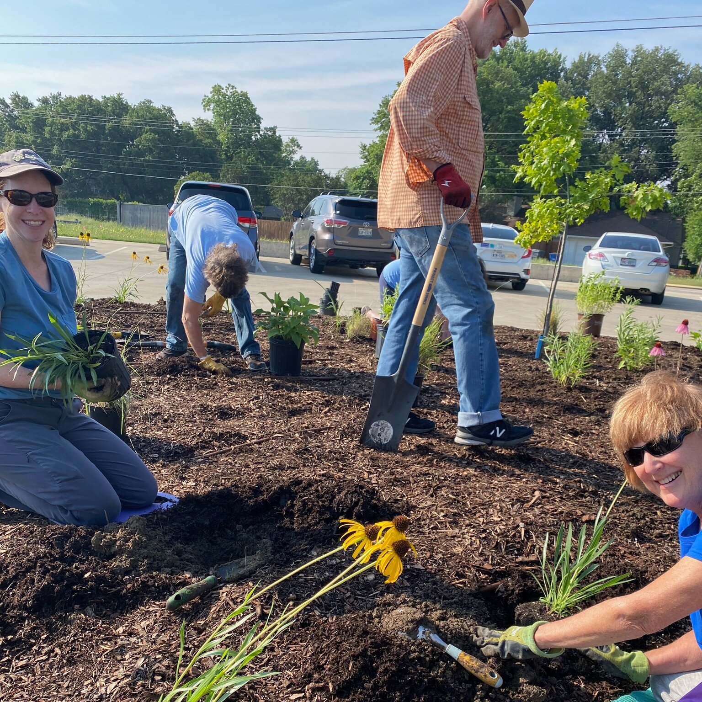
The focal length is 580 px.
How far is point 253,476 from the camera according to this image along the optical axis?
9.40 feet

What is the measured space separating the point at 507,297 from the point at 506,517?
1102cm

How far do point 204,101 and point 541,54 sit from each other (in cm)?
3629

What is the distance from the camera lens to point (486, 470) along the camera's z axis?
3121 millimetres

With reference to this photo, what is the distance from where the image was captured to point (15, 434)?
8.11 feet

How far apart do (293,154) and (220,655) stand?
7737 cm

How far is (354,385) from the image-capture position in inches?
184

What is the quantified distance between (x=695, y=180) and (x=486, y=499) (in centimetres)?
4107

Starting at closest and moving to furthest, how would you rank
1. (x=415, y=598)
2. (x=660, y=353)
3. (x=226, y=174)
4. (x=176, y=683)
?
1. (x=176, y=683)
2. (x=415, y=598)
3. (x=660, y=353)
4. (x=226, y=174)

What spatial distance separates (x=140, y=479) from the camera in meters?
2.66

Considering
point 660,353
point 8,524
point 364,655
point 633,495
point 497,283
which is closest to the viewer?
point 364,655

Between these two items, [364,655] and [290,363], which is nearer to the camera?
[364,655]

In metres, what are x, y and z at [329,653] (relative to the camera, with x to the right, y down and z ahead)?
(-0.07, 0.91, 1.73)

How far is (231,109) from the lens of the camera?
63.9m

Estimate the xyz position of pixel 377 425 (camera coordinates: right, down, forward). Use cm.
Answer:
(15, 43, 329)

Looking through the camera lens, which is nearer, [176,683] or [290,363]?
[176,683]

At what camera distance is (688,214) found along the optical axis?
137 ft

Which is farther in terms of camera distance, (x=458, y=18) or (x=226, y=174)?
(x=226, y=174)

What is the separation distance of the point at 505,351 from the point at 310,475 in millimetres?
4011

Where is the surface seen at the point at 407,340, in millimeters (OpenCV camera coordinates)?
(318, -60, 3230)

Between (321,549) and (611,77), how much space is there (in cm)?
6628

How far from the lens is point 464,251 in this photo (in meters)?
3.17

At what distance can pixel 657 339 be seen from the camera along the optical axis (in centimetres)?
573
